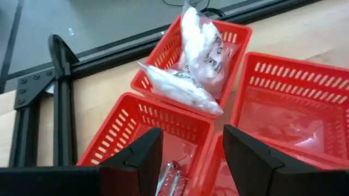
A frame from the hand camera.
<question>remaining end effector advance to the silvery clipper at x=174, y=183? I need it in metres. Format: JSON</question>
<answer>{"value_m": 0.058}</answer>
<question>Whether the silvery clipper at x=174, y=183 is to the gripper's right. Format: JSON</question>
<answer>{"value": false}</answer>
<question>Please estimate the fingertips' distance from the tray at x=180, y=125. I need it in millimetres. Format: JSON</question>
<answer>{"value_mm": 100}</answer>
